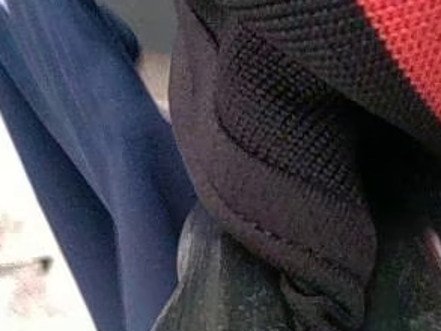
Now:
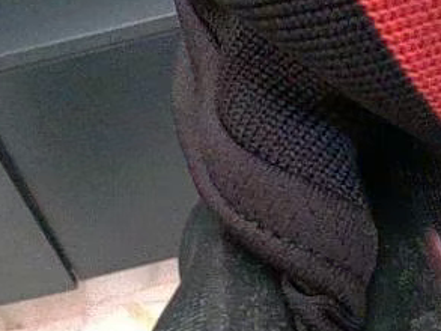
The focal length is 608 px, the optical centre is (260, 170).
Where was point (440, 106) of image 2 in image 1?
on the gripper
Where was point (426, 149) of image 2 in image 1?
on the gripper
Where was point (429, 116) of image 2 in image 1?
on the gripper
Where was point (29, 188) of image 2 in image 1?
out of view
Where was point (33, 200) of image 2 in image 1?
out of view
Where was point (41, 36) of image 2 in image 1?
out of view
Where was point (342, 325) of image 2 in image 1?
on the gripper
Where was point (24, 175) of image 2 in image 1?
out of view
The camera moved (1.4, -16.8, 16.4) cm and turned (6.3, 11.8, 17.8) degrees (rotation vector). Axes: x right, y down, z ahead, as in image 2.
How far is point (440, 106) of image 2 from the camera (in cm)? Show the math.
In image 1: it moves with the camera, so can't triangulate
Depth by eye ≈ 6.1 cm
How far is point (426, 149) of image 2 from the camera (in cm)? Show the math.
In image 1: it moves with the camera, so can't triangulate
Depth by eye ≈ 7.0 cm
